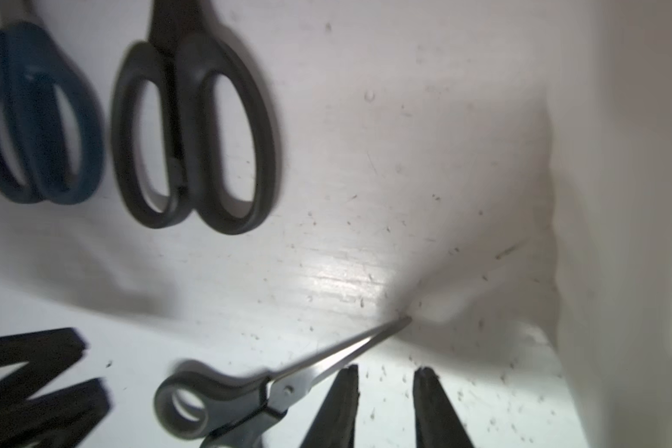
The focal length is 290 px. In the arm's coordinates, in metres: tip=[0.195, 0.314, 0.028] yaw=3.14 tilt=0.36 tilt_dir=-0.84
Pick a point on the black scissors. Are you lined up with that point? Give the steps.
Black scissors: at (181, 57)
Where the gripper would land: (391, 352)
Error right in the image ≈ -0.070 m
Error up in the image ≈ 0.098 m
Image right, in the arm's axes = (cos(yaw), sin(yaw)) = (cos(3.14), sin(3.14)) = (-1.000, 0.002)
Image up, in the arm's axes = (-sin(yaw), cos(yaw)) = (-0.002, -1.000)
Move = error right × image right + error up × image up = -0.070 × (-1.000, 0.002) + 0.098 × (-0.002, -1.000) = (0.070, -0.098) m
Goal = tip + move = (0.195, 0.314) + (0.070, -0.098) = (0.265, 0.216) m
Length of the move = √(0.070² + (-0.098)²) = 0.120 m
Lined up (within 0.02 m)? 0.120 ≥ 0.02, so no
